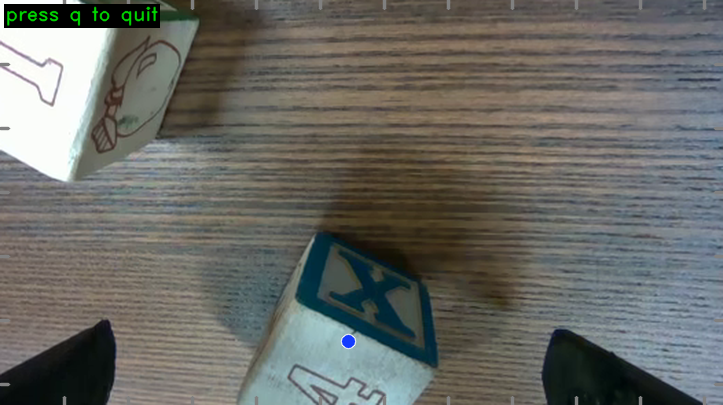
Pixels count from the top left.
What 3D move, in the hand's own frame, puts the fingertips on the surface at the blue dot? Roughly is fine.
Shift 4 millimetres right, 13 millimetres up and 11 millimetres back.

